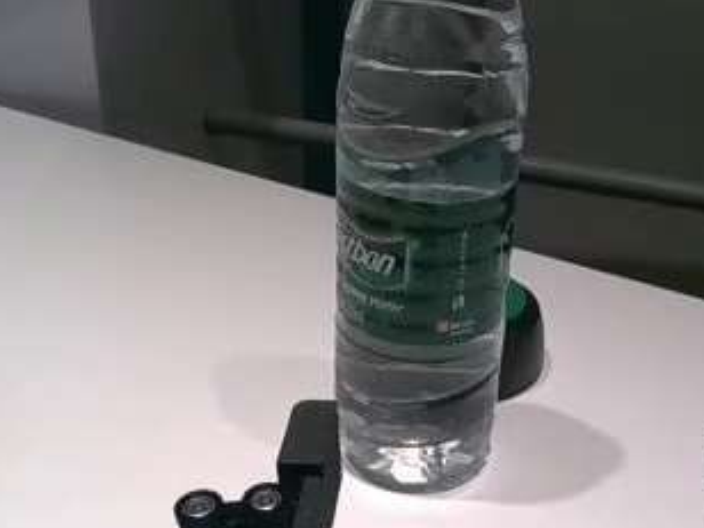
> Depth reading at the white table at [5, 357]?
A) 17 cm B) 27 cm C) 42 cm D) 11 cm
C
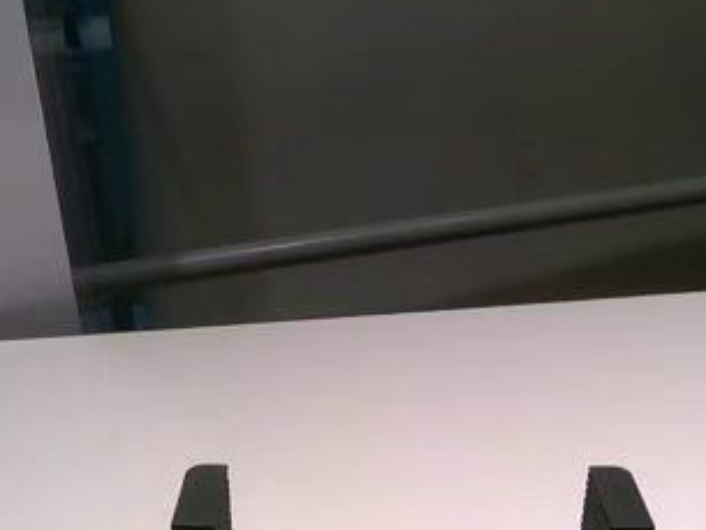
> Depth reading at the spot at pixel [672, 362]?
A) 44 cm B) 13 cm C) 29 cm D) 20 cm
A
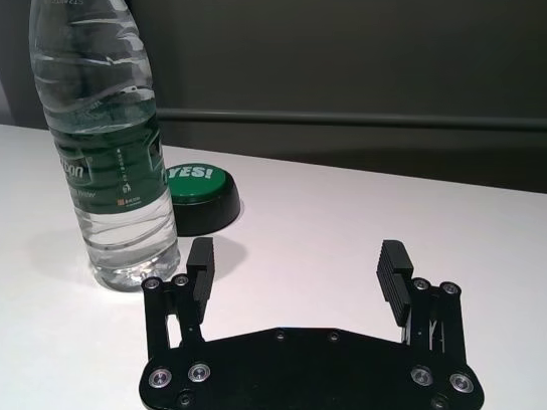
> Depth reading at the low black-and-green dome button at [199, 196]?
A) 97 cm B) 19 cm C) 33 cm D) 57 cm
C
